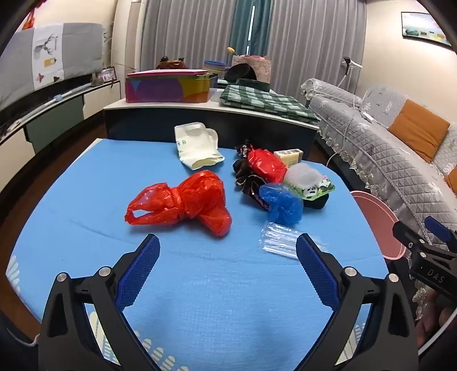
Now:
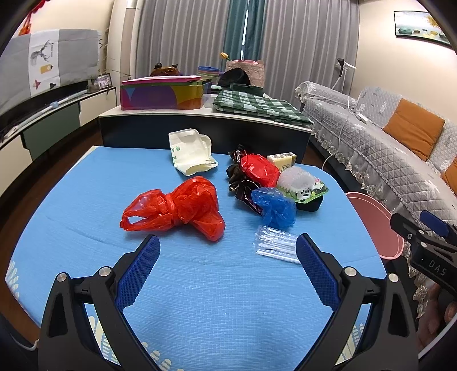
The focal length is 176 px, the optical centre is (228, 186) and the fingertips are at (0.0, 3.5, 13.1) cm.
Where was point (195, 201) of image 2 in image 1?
[202, 195]
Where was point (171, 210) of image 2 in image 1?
[177, 204]
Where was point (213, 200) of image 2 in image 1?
[221, 194]
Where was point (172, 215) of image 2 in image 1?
[178, 209]
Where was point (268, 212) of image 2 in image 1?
[275, 208]
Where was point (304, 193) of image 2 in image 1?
[311, 190]
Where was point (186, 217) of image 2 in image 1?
[192, 212]
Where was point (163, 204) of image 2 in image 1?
[169, 198]
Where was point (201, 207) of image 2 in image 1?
[208, 201]
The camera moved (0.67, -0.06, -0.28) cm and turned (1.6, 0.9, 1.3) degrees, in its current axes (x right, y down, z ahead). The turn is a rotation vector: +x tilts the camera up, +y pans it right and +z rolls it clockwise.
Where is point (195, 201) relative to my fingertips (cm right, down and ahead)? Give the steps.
Same point in image 1: (202, 195)
Lens distortion: small
Corrected for the turn = (202, 195) rotated by (-1.6, -0.9, -1.3) degrees = (199, 201)
Disparity in x = 199 - 195 = 4 px, too small to triangulate
Depth ≈ 21.5 cm
Right of the camera = (x - centre x) * depth / focal length = (195 - 228) * 21.5 / 176 = -4.0 cm
Down from the camera = (y - centre y) * depth / focal length = (201 - 186) * 21.5 / 176 = 1.8 cm
From the fingertips = (right, down, depth) - fingertips = (-4.0, 1.8, 21.5) - (0.0, 3.5, 13.1) = (-4.0, -1.7, 8.4) cm
Is that point where the fingertips would close? no
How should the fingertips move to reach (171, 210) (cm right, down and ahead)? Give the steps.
Same point in image 1: (177, 204)
Lens distortion: small
Corrected for the turn = (177, 204) rotated by (-1.6, -0.9, -1.3) degrees = (174, 210)
Disparity in x = 174 - 171 = 3 px, too small to triangulate
Depth ≈ 22.3 cm
Right of the camera ≈ -7.5 cm
Down from the camera ≈ 3.2 cm
From the fingertips = (right, down, depth) - fingertips = (-7.5, 3.2, 22.3) - (0.0, 3.5, 13.1) = (-7.5, -0.3, 9.2) cm
Is that point where the fingertips would close? no
